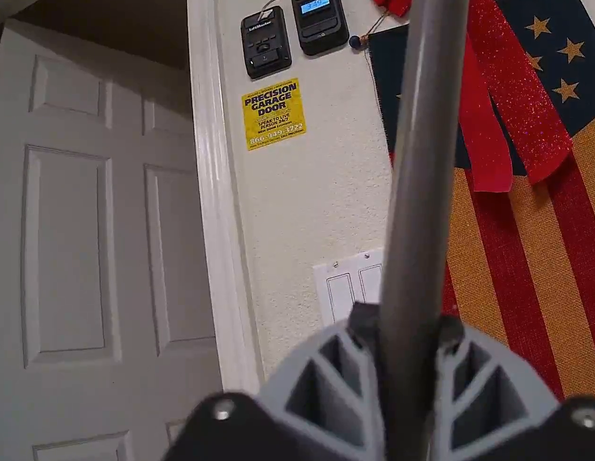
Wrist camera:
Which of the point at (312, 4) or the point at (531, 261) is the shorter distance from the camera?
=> The point at (531, 261)
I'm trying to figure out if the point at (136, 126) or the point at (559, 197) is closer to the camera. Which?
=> The point at (559, 197)
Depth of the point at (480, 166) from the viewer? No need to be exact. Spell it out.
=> Sixteen centimetres
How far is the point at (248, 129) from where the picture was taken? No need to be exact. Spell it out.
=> Twenty-two centimetres
